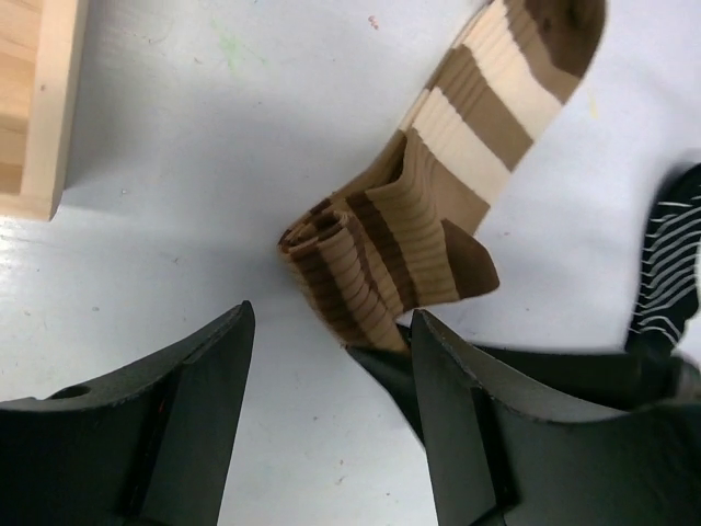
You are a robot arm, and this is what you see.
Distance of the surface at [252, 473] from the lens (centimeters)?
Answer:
Roughly 23.3cm
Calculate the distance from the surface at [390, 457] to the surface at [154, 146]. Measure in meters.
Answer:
Roughly 0.233m
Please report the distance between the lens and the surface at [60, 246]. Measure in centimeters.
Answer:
Roughly 15.7cm
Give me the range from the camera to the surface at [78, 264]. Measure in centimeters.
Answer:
Roughly 16.2cm
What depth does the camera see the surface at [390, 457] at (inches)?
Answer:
Roughly 11.1in
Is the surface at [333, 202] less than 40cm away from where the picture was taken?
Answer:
Yes
